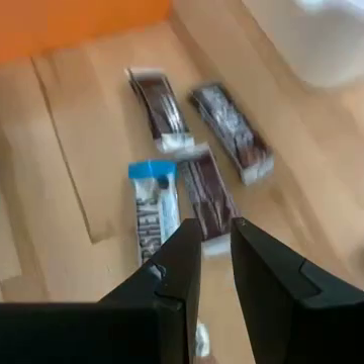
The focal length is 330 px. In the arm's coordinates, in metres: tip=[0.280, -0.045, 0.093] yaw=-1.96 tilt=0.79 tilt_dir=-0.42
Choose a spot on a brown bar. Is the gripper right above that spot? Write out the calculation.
Brown bar: pixel (205, 197)
Spot straight below the gripper: (205, 278)
Error right in the image ≈ 0.000 m
Error up in the image ≈ 0.050 m
Image right, in the arm's axes = (cos(yaw), sin(yaw)) = (cos(-1.96), sin(-1.96)) = (-0.379, -0.925)
Image up, in the arm's axes = (-sin(yaw), cos(yaw)) = (0.925, -0.379)
Move = error right × image right + error up × image up = 0.000 × (-0.379, -0.925) + 0.050 × (0.925, -0.379) = (0.046, -0.019) m
Goal = tip + move = (0.280, -0.045) + (0.046, -0.019) = (0.326, -0.064) m
Length of the move = √(0.046² + (-0.019)²) = 0.050 m
Lined up (within 0.02 m)? 0.050 ≥ 0.02, so no
